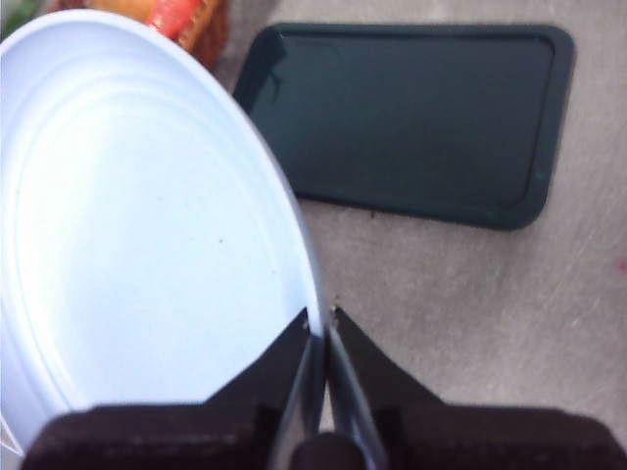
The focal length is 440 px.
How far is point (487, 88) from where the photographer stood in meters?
0.330

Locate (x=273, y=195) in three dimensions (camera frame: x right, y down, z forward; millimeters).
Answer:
(-12, -10, 114)

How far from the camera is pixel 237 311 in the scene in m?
0.156

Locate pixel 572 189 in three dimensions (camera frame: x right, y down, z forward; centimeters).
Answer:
(16.4, -2.9, 29.1)

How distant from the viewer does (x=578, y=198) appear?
11.33 inches

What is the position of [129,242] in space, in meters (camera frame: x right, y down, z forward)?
(-0.075, 0.003, 0.174)

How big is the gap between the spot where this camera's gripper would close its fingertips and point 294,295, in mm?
21

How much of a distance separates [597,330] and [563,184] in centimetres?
9.5

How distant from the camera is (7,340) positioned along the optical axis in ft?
0.646

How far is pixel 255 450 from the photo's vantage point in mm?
59

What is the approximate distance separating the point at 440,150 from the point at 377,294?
116 millimetres

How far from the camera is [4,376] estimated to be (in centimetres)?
19.4

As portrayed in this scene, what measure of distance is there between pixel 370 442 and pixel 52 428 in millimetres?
48

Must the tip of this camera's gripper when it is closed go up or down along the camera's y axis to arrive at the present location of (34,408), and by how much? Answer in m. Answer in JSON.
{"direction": "down", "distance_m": 0.048}

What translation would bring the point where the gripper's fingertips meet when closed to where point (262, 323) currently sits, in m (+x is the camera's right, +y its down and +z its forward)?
(-0.021, 0.001, 0.027)

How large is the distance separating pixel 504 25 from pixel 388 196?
16.0cm

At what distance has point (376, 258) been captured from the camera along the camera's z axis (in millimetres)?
318

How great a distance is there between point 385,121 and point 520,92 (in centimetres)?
9.8

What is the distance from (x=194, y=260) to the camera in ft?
0.528

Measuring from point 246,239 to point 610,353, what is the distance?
23.0cm

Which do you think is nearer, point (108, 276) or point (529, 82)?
point (108, 276)

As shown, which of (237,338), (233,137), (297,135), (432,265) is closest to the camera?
(233,137)

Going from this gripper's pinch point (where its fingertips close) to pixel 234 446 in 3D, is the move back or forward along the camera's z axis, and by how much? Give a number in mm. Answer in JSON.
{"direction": "back", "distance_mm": 70}

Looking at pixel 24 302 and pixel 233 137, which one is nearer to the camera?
pixel 233 137

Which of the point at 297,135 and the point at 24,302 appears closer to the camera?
the point at 24,302

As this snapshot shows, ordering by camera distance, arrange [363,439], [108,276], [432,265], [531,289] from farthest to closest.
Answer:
[432,265] > [531,289] > [108,276] > [363,439]

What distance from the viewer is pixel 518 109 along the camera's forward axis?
1.040 feet
